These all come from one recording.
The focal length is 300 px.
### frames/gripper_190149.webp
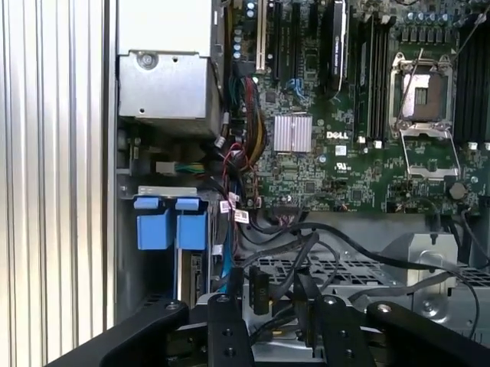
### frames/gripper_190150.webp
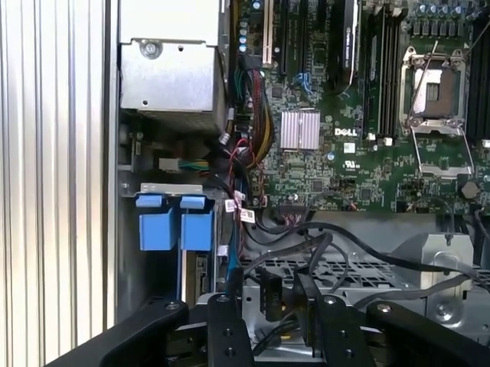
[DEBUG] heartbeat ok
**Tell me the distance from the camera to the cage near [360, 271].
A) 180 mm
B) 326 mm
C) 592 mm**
B

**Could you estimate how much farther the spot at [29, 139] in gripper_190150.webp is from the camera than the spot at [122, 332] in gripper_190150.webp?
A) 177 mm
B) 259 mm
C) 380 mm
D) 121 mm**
B

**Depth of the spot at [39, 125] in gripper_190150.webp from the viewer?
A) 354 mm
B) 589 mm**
A

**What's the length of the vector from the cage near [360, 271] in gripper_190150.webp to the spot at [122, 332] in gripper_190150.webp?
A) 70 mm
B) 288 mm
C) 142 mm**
B

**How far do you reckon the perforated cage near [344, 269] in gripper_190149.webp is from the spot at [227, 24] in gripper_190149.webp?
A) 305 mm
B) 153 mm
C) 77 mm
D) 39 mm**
A

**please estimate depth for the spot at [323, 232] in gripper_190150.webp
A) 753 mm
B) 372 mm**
B

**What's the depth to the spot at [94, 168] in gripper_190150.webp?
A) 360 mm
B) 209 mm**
A

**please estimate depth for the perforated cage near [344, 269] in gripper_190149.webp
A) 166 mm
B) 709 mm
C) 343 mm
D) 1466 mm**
C

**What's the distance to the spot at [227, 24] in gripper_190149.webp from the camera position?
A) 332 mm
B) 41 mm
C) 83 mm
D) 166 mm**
A

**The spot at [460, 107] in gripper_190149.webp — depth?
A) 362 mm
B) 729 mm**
A

